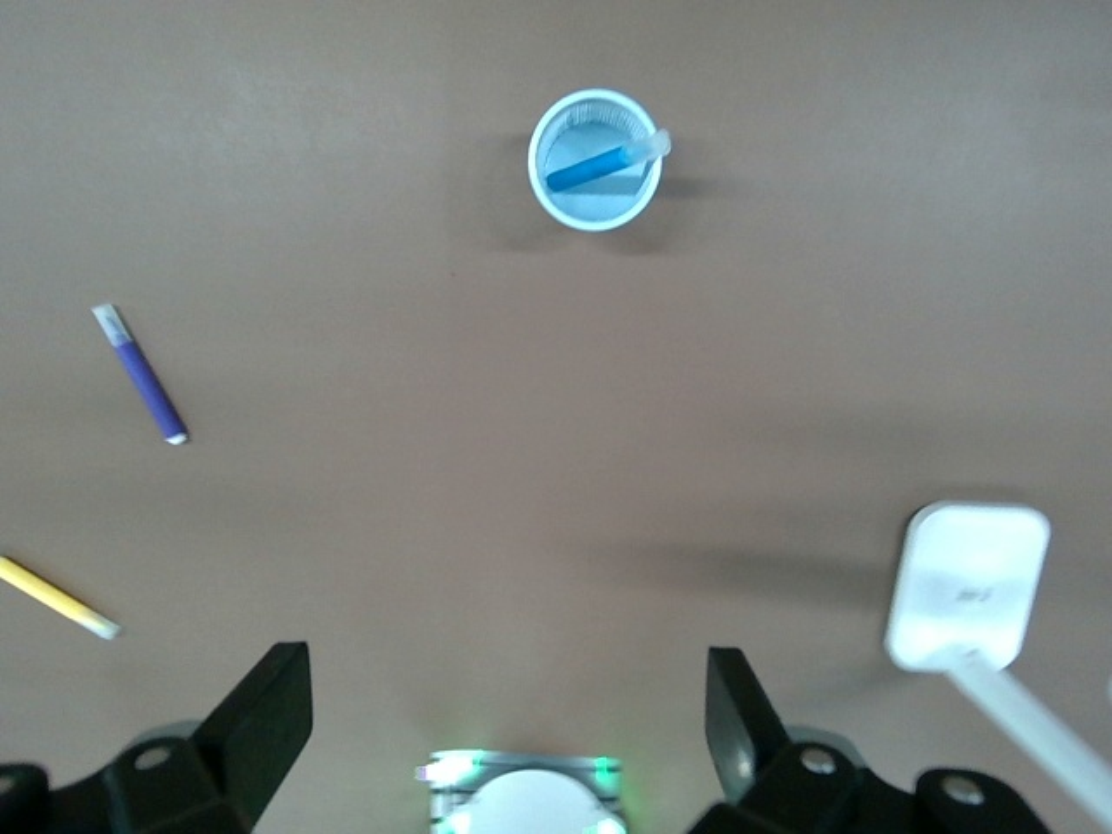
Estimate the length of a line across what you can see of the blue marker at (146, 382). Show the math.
True size: about 13.5 cm
Opposite edges: (101, 305), (181, 443)
Size in pixels = sqrt((181 - 101)^2 + (443 - 305)^2) = 160 px
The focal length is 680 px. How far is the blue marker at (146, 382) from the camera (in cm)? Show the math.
Depth = focal length * true size / size in pixels = 680 * 13.5 / 160 = 57.4 cm
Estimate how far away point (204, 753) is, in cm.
11.3
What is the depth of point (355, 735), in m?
0.69
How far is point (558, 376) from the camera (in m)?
0.59
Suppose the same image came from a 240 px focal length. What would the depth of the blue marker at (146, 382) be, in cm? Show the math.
Depth = focal length * true size / size in pixels = 240 * 13.5 / 160 = 20.2 cm
